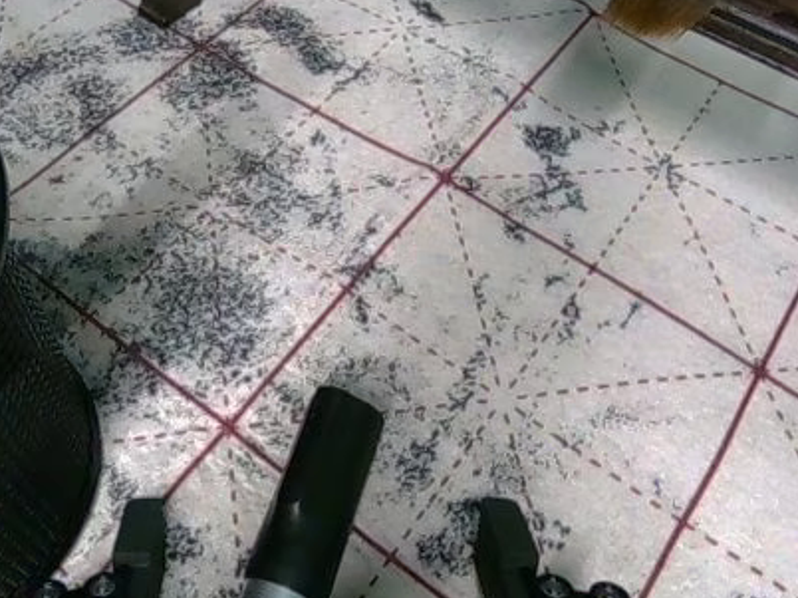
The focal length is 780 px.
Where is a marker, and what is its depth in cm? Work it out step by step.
Position in the image: (300, 545)
Endpoints: (258, 535), (341, 562)
Apparent size = √((341 − 258)² + (562 − 535)²) = 87 px
Physical size ≈ 1.9 cm
Depth = focal length × physical size / apparent size = 780 × 1.9 / 87 = 17.0 cm
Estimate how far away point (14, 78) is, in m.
0.260
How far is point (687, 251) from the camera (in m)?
0.223
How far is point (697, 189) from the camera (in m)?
0.236
